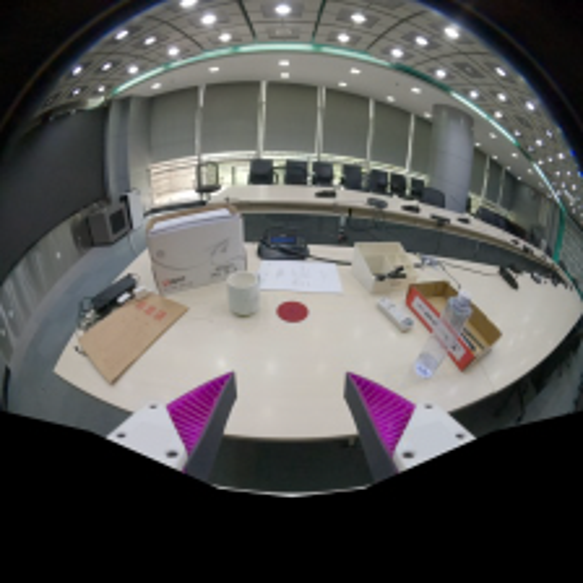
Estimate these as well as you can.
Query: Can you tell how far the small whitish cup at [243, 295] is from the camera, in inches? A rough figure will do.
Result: 23 in
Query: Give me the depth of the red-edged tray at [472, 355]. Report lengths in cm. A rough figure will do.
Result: 43 cm
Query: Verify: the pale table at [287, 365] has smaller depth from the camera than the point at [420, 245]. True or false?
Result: true
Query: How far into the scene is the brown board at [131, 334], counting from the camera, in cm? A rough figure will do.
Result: 51 cm
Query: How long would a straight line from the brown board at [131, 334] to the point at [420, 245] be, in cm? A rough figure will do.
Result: 391 cm
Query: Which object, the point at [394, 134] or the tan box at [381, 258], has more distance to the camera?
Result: the point at [394, 134]
